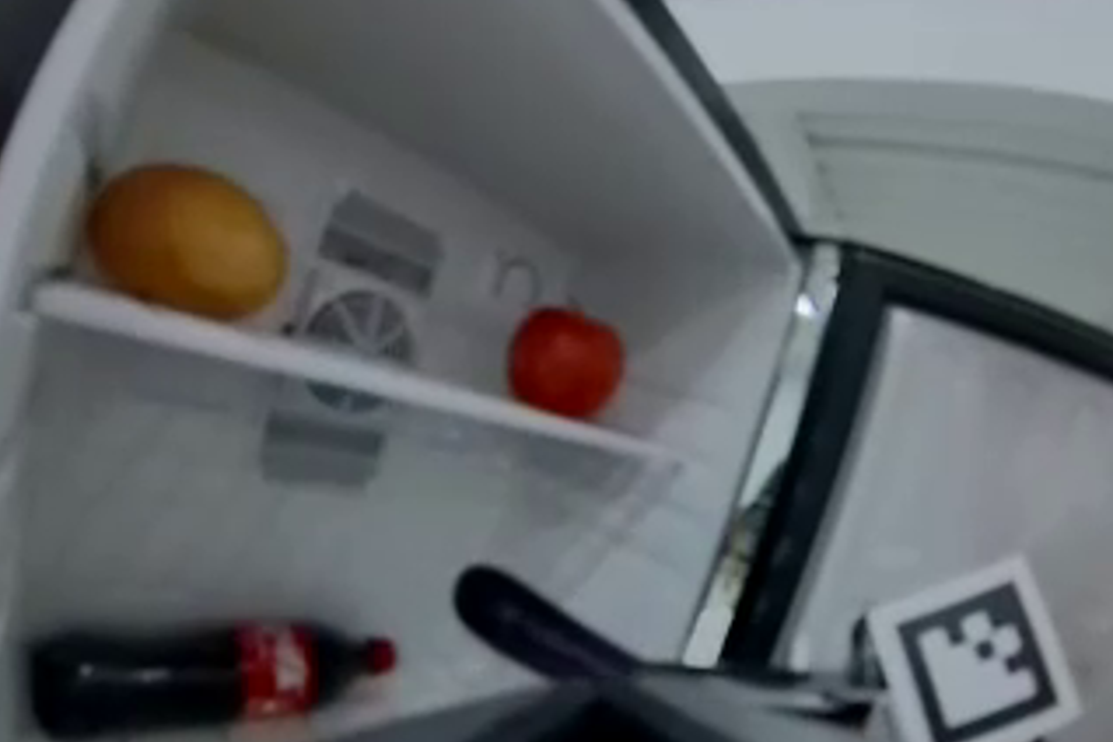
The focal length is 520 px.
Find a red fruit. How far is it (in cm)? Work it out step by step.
Pixel: (565, 365)
Opposite edges: (511, 344), (621, 381)
Apparent span = √((621 − 511)² + (381 − 344)²) = 116 px
Actual span ≈ 7.6 cm
Distance = focal length × actual span / apparent span = 520 × 7.6 / 116 = 34.1 cm
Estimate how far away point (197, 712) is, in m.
0.241
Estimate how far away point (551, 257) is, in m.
0.443
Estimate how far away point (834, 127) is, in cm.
208.2
